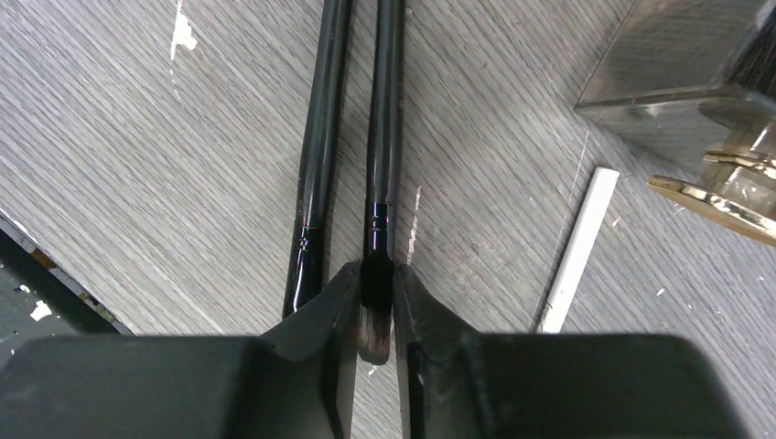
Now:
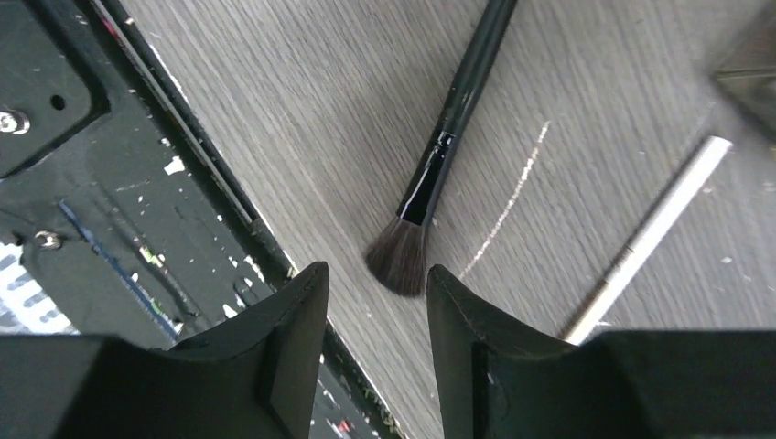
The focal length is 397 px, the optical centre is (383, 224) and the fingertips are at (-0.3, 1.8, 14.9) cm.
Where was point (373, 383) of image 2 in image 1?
out of view
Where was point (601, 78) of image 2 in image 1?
[462, 129]
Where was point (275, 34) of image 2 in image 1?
[110, 157]
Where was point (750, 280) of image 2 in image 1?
[693, 308]
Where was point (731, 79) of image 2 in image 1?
[589, 113]
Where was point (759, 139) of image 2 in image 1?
[651, 158]
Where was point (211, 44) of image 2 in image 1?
[46, 180]
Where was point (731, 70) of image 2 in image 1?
[588, 103]
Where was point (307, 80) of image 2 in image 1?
[154, 197]
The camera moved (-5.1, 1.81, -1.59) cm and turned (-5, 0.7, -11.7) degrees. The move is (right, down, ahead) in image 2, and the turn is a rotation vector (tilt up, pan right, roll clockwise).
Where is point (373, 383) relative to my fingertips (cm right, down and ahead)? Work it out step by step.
Same point in image 1: out of view, so can't triangulate
Estimated depth ≈ 20.2 cm
Right of the camera = (x - centre x) × depth / focal length = (373 - 383) × 20.2 / 397 = -0.5 cm
Down from the camera = (y - centre y) × depth / focal length = (383 - 224) × 20.2 / 397 = 8.1 cm
Offset = (right, down, depth) - fingertips = (-0.5, 8.1, 20.2) - (-0.3, 1.8, 14.9) = (-0.2, 6.3, 5.3) cm
Would closing now pinch that exact spot? no
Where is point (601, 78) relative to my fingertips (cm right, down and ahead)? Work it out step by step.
Same point in image 1: (462, 129)
Lens distortion: small
With the camera's turn undone = (462, 129) rotated by (5, -0.7, 11.7) degrees = (480, 110)
Disparity in x = 480 - 601 = -121 px
Pixels from centre = 480 - 383 = 97 px
Depth = (focal length × move right - pixels from centre × move ahead) / disparity = (397 × (-5.1) - 97 × (-1.59)) / (-121) = (-2024.7 - (-154.23)) / (-121) = -1870.47 / (-121) = 15.5 cm
Right of the camera = (x - centre x) × depth / focal length = (601 - 383) × 15.5 / 397 = 8.5 cm
Down from the camera = (y - centre y) × depth / focal length = (78 - 224) × 15.5 / 397 = -5.7 cm
Offset = (right, down, depth) - fingertips = (8.5, -5.7, 15.5) - (-0.3, 1.8, 14.9) = (8.8, -7.5, 0.6) cm
Would closing now pinch that exact spot? no
